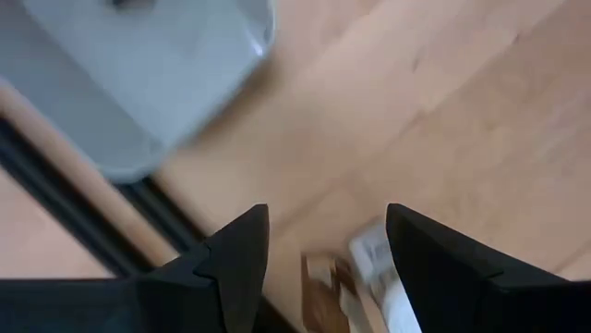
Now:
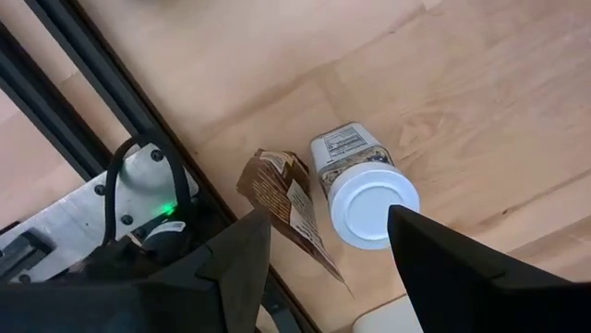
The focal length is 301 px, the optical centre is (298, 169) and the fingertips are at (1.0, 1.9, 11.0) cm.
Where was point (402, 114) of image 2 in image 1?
[424, 202]
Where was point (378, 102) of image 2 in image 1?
[401, 194]
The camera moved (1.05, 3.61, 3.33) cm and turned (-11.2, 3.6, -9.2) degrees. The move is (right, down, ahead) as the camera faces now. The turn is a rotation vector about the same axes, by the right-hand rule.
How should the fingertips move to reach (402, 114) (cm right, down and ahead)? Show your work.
Same point in image 1: (424, 202)
Lens distortion: small
With the camera's turn undone = (424, 202) rotated by (11.2, -3.6, 9.2) degrees = (399, 161)
Disparity in y = 161 − 114 = 47 px
Pixels from centre = 161 − 169 = -8 px
Depth = (focal length × move down − pixels from centre × move ahead) ÷ disparity = (301 × 3.61 − (-8) × 3.33) ÷ 47 = (1086.61 − (-26.64)) ÷ 47 = 1113.25 ÷ 47 = 23.7 cm
Right of the camera = (x − centre x) × depth ÷ focal length = (402 − 298) × 23.7 ÷ 301 = 8.2 cm
Down from the camera = (y − centre y) × depth ÷ focal length = (114 − 169) × 23.7 ÷ 301 = -4.3 cm
Offset = (right, down, depth) − fingertips = (8.2, -4.3, 23.7) − (1.0, 1.9, 11.0) = (7.2, -6.2, 12.7) cm
Would the fingertips close on that exact spot? no
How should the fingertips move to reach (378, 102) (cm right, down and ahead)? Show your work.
Same point in image 1: (401, 194)
Lens distortion: small
With the camera's turn undone = (401, 194) rotated by (11.2, -3.6, 9.2) degrees = (380, 150)
Disparity in y = 150 − 102 = 48 px
Pixels from centre = 150 − 169 = -19 px
Depth = (focal length × move down − pixels from centre × move ahead) ÷ disparity = (301 × 3.61 − (-19) × 3.33) ÷ 48 = (1086.61 − (-63.27)) ÷ 48 = 1149.88 ÷ 48 = 24.0 cm
Right of the camera = (x − centre x) × depth ÷ focal length = (378 − 298) × 24.0 ÷ 301 = 6.4 cm
Down from the camera = (y − centre y) × depth ÷ focal length = (102 − 169) × 24.0 ÷ 301 = -5.3 cm
Offset = (right, down, depth) − fingertips = (6.4, -5.3, 24.0) − (1.0, 1.9, 11.0) = (5.4, -7.2, 13.0) cm
Would the fingertips close on that exact spot? no
